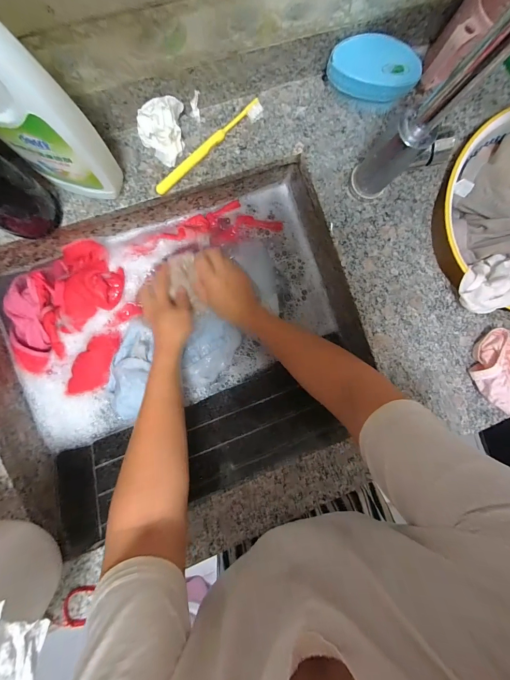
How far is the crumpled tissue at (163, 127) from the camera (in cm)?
35.5
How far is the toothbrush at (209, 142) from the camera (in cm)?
37.5
